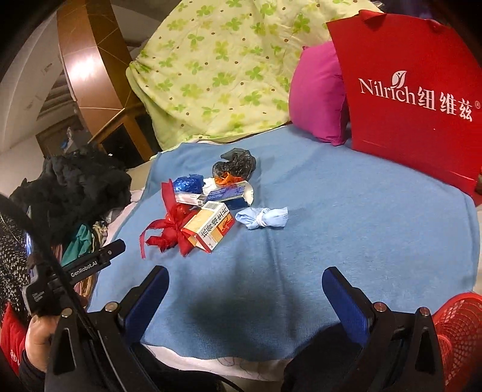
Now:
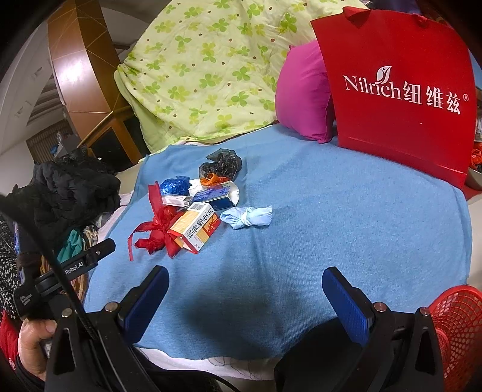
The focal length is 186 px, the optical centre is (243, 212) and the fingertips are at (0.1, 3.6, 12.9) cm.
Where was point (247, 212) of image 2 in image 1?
[262, 213]
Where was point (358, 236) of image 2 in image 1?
[372, 241]
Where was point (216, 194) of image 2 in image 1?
[231, 193]
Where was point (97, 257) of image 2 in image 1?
[109, 256]
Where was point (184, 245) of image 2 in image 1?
[197, 244]
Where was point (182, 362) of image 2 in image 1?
[190, 361]
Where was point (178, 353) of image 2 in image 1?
[187, 352]
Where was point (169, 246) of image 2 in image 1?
[181, 245]
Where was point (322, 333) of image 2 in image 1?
[331, 335]
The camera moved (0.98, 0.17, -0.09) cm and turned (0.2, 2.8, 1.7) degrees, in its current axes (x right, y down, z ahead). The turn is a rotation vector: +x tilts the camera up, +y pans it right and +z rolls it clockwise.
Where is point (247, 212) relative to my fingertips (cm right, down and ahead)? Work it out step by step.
Same point in image 1: (262, 213)
Lens distortion: small
Without the rotation = (262, 213) rotated by (-0.2, -2.8, -1.7) degrees = (253, 213)
Disparity in x = 253 - 247 = 6 px, too small to triangulate
Estimated depth ≈ 28.8 cm
Right of the camera = (x - centre x) × depth / focal length = (247 - 243) × 28.8 / 186 = 0.6 cm
Down from the camera = (y - centre y) × depth / focal length = (212 - 212) × 28.8 / 186 = 0.0 cm
From the fingertips = (right, down, depth) - fingertips = (0.6, 0.0, 28.8) - (0.1, 3.6, 12.9) = (0.5, -3.6, 15.9) cm
Would the fingertips close on that exact spot? no
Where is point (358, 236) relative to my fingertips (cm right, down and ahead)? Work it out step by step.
Same point in image 1: (372, 241)
Lens distortion: too large to triangulate
Estimated depth ≈ 22.1 cm
Right of the camera ≈ 16.0 cm
Down from the camera ≈ 3.4 cm
From the fingertips = (right, down, depth) - fingertips = (16.0, 3.4, 22.1) - (0.1, 3.6, 12.9) = (15.9, -0.2, 9.2) cm
Would the fingertips close on that exact spot? no
